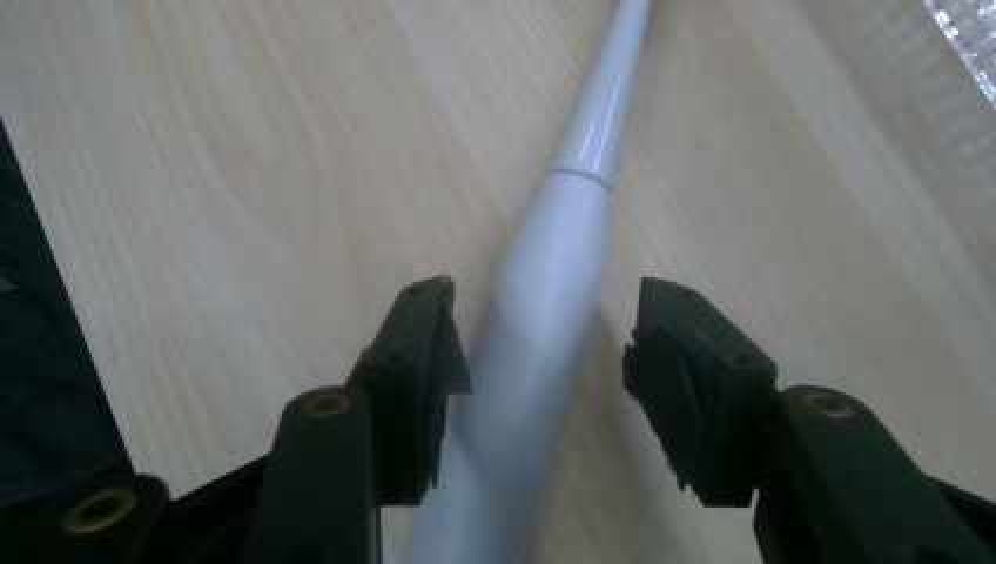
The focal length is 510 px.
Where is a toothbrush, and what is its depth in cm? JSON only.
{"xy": [475, 518], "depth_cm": 8.3}
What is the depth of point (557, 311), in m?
0.10
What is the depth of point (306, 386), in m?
0.13
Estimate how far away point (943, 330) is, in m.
0.12
